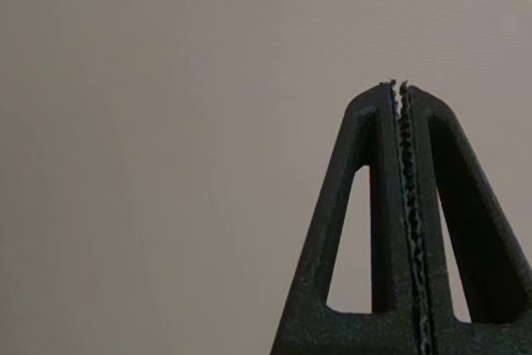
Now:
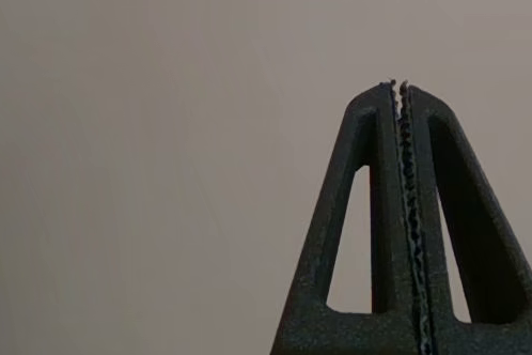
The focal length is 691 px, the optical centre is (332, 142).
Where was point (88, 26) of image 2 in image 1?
[124, 26]
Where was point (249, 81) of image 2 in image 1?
[283, 81]
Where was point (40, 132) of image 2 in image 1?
[73, 132]
